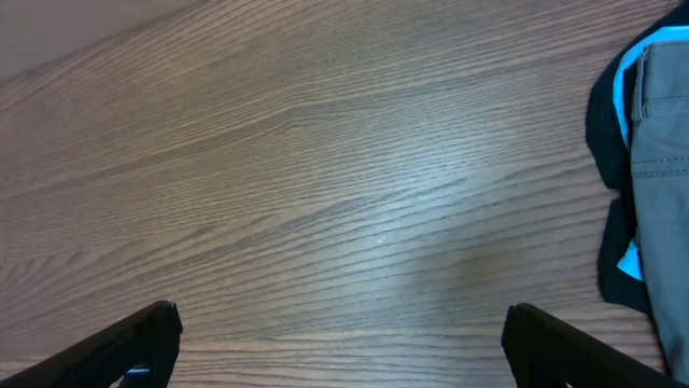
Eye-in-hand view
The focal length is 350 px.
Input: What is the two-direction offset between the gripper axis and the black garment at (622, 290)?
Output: right 8.1 inches / down 3.9 inches
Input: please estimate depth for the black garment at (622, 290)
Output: 10.0 inches
